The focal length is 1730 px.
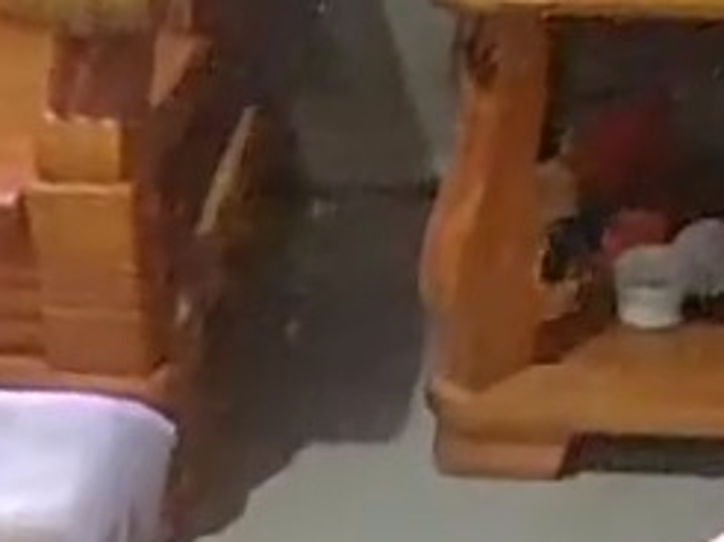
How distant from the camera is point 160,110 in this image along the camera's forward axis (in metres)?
1.521

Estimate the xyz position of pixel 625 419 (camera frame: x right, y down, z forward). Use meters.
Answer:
(0.257, 0.145, 1.672)

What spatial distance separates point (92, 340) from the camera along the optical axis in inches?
60.12

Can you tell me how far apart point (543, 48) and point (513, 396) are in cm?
33.6

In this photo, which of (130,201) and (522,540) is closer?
(130,201)

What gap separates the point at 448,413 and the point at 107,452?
38.08 inches

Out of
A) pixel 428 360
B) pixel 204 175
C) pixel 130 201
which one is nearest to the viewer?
pixel 130 201

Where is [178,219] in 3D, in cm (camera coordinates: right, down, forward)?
(-17.1, -4.8, 162.5)

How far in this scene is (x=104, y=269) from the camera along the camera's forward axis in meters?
1.480

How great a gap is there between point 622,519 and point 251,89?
1.797 ft

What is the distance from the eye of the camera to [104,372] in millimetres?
1558

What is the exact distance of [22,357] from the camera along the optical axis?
5.007ft

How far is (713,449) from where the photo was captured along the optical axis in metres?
1.678

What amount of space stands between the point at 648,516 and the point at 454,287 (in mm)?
303

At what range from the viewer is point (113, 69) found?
1433 mm

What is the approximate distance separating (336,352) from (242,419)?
12.1 cm

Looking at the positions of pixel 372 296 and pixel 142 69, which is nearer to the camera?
pixel 142 69

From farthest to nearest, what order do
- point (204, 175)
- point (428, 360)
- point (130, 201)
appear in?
1. point (428, 360)
2. point (204, 175)
3. point (130, 201)

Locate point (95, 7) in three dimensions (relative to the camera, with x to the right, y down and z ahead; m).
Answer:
(-0.211, -0.209, 1.387)

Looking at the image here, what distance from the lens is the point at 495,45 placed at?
1.638 meters

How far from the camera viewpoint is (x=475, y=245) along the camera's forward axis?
1782mm

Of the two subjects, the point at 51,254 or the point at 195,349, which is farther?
the point at 195,349

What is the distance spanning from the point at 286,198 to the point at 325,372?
0.591ft
